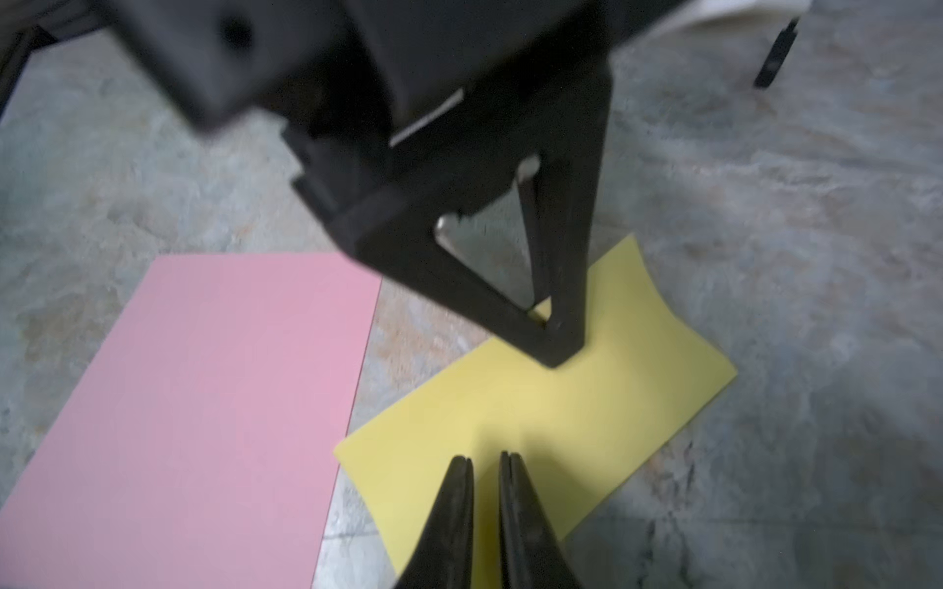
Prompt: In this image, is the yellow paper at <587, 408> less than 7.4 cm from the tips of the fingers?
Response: yes

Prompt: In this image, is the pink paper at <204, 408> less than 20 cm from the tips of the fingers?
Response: yes

